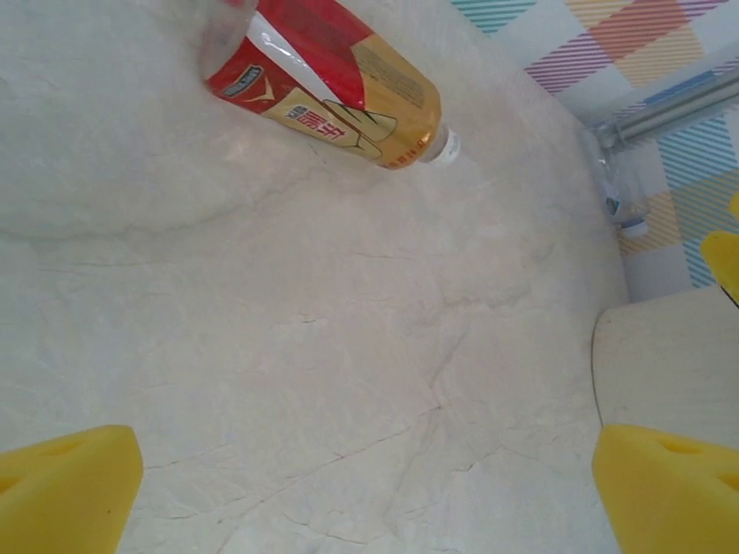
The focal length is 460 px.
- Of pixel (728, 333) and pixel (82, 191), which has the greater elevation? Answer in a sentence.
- Pixel (728, 333) is higher.
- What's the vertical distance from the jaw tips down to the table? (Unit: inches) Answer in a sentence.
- The tips are 5.5 in up.
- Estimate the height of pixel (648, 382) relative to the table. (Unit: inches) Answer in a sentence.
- Its height is 2.2 in.
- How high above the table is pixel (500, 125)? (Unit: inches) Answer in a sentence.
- Its height is 0.0 in.
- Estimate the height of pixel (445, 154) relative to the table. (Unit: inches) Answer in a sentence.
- Its height is 1.6 in.
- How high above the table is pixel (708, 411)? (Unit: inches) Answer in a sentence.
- Its height is 4.1 in.
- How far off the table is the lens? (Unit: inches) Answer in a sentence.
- The camera is at 8.4 in.
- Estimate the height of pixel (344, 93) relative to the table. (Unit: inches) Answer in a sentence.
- Its height is 2.3 in.
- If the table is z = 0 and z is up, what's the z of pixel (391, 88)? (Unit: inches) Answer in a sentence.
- Its height is 2.5 in.
